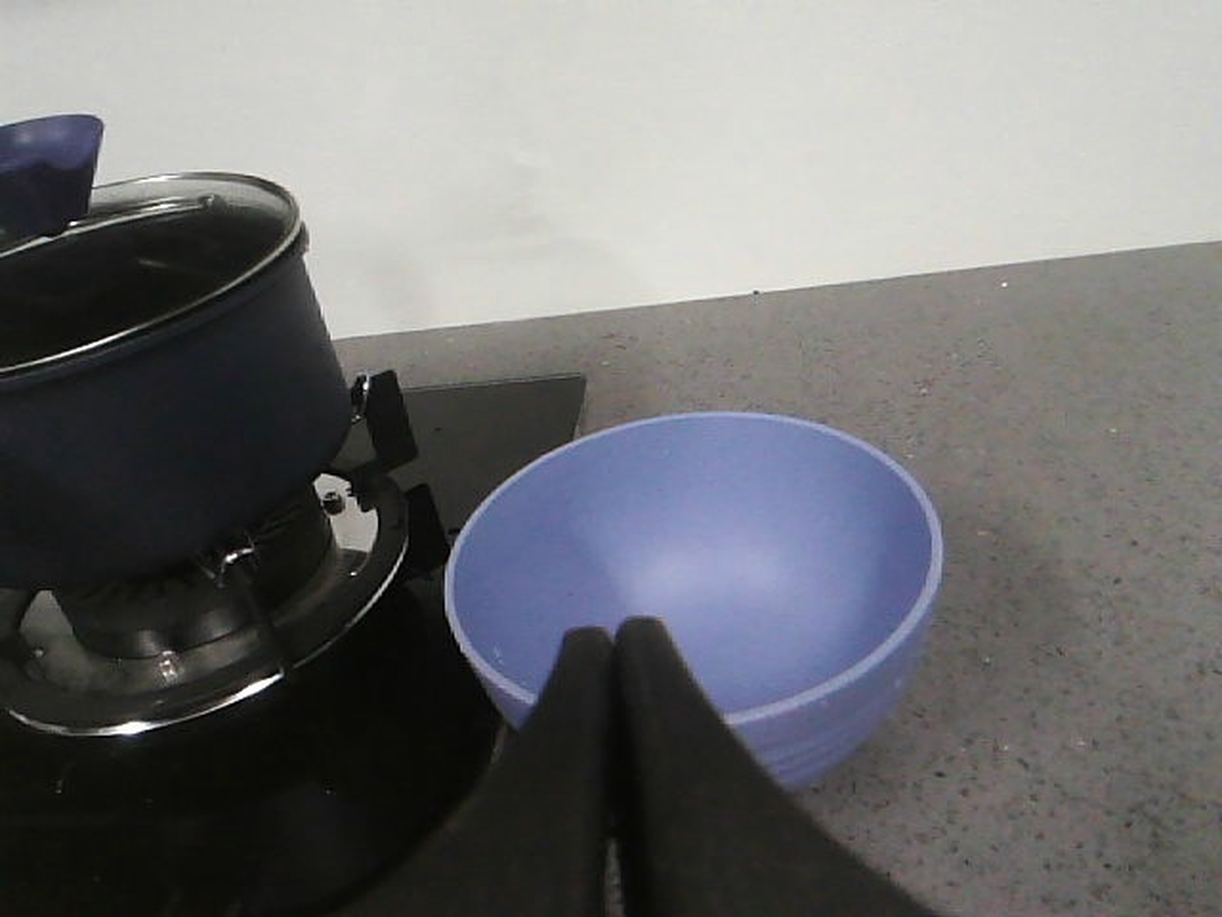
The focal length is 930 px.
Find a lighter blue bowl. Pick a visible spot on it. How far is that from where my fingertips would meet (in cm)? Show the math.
Where the fingertips would meet: at (623, 692), depth ≈ 11.7 cm
Lighter blue bowl: at (783, 545), depth ≈ 34.9 cm
Forward = object depth - fingertip depth = 34.9 - 11.7 = 23.2 cm
Right of the fingertips ≈ 6.1 cm
Down from the fingertips ≈ 0.8 cm
Distance = √(forward² + right² + down²) = √(23.2² + 6.1² + 0.8²) = 24.0 cm
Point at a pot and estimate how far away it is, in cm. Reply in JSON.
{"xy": [176, 390], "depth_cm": 31.0}
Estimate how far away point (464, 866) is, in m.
0.066
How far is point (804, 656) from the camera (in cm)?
32.7
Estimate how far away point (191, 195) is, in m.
0.404
